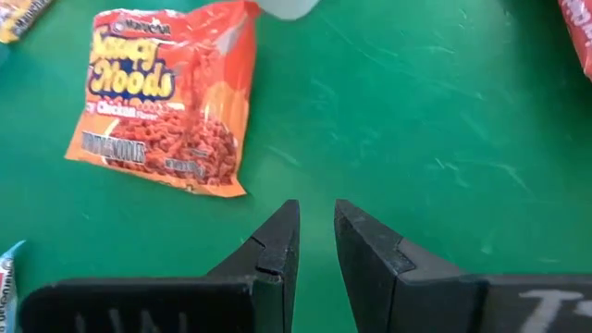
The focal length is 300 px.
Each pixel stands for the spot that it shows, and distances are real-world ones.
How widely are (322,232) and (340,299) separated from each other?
3.4 centimetres

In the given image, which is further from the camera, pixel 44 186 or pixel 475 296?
pixel 44 186

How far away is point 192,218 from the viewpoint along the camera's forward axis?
0.20m

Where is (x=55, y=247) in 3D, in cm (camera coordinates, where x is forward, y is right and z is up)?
(24.0, -19.3, -6.4)

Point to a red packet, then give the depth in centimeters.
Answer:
[162,103], 19.3 centimeters

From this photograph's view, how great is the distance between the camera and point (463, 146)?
15.2cm

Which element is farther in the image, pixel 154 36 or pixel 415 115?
pixel 154 36

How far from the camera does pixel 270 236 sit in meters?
0.08

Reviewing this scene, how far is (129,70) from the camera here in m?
0.20

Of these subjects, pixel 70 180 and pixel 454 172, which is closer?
pixel 454 172

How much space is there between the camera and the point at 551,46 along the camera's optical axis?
150mm

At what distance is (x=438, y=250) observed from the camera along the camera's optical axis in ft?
0.47

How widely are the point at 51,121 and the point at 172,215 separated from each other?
7.84 inches

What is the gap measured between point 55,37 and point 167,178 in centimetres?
29.2

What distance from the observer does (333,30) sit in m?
0.20

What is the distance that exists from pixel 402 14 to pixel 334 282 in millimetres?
164

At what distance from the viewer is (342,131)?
0.585ft

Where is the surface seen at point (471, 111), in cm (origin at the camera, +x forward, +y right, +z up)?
(15.5, 9.0, 2.9)
